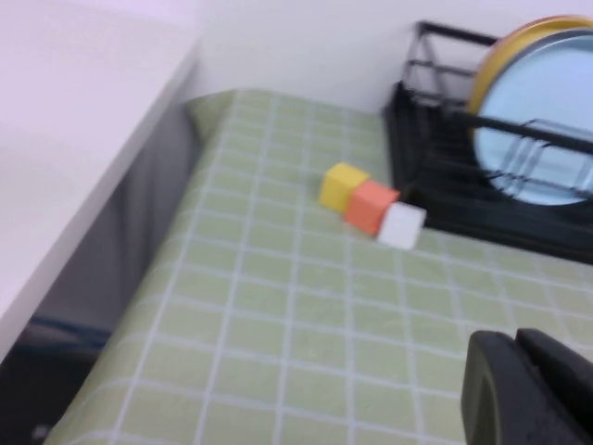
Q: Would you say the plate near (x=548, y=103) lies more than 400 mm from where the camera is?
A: Yep.
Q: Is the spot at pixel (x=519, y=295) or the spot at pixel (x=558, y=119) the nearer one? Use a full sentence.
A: In this photo, of the spot at pixel (x=519, y=295) and the spot at pixel (x=558, y=119), the one closer to the camera is the spot at pixel (x=519, y=295).
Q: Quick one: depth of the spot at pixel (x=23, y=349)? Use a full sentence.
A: The z-distance from the camera to the spot at pixel (x=23, y=349) is 1326 mm.
